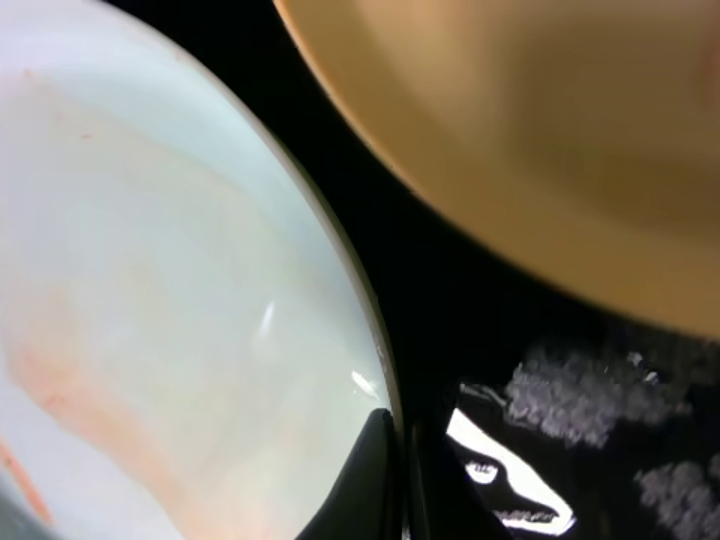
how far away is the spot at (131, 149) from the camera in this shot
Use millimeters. 122 millimeters.
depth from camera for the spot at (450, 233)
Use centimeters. 10.4 centimeters.
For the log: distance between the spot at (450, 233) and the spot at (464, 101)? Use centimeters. 2.7 centimeters.
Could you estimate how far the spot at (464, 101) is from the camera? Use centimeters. 9.3 centimeters.
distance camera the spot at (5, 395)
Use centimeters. 16.2 centimeters.
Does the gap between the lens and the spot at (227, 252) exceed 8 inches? No.
